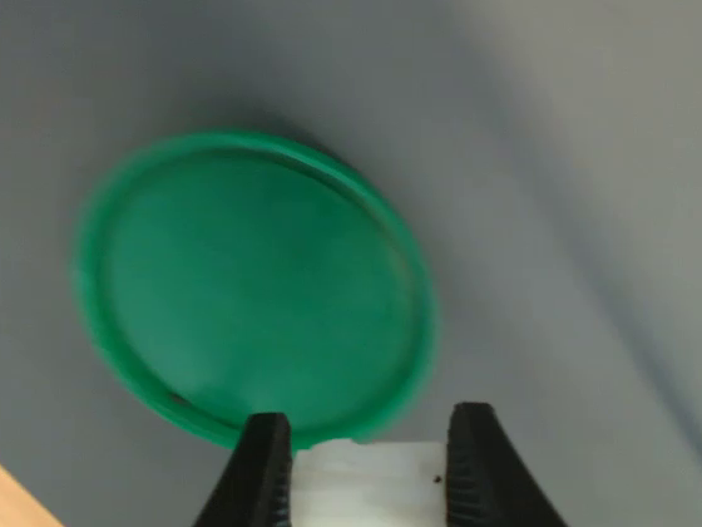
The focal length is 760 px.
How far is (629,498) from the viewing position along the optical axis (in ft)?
0.666

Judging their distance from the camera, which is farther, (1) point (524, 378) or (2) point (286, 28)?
(1) point (524, 378)

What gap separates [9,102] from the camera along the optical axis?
17.8 centimetres

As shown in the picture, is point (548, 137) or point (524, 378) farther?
point (524, 378)

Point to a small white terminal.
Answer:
(364, 497)

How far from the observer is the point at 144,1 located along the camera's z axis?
16.2 cm

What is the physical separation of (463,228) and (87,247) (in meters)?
0.093

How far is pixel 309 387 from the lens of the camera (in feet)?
0.659

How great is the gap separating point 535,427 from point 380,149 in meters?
0.083

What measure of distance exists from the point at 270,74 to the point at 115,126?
4.0cm

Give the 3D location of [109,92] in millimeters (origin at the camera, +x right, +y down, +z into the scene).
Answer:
(-55, -39, 173)

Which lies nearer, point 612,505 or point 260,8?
point 260,8

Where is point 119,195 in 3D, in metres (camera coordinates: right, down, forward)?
(-0.056, -0.017, 0.183)

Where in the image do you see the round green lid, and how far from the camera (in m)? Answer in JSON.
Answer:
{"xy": [255, 287], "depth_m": 0.190}

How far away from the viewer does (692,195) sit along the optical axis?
163 mm

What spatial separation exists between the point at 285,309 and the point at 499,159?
65 millimetres

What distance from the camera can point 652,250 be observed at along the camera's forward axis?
0.560 ft

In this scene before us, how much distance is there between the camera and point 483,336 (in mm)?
188

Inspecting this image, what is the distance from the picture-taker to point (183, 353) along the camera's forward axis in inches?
7.95
